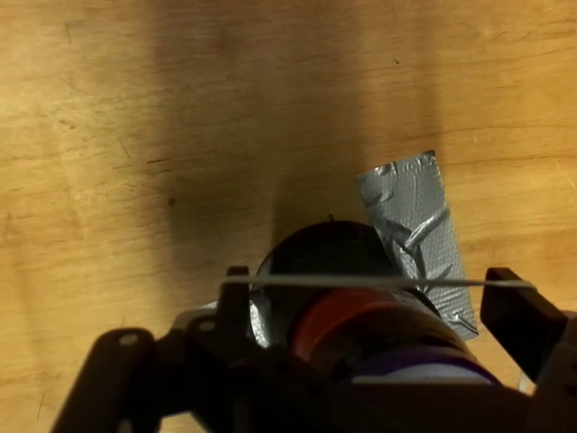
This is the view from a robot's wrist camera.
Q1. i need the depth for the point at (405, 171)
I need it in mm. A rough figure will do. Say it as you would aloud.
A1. two hundred sixty-two millimetres

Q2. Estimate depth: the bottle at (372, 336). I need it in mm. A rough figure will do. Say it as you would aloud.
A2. one hundred fifty-eight millimetres

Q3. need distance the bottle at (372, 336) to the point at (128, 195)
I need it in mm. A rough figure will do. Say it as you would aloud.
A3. one hundred sixty millimetres

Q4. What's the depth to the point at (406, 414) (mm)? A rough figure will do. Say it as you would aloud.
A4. eighty-six millimetres

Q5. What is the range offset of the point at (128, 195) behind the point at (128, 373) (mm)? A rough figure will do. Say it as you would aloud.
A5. one hundred fifty-four millimetres

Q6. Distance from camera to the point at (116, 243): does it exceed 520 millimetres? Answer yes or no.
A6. no

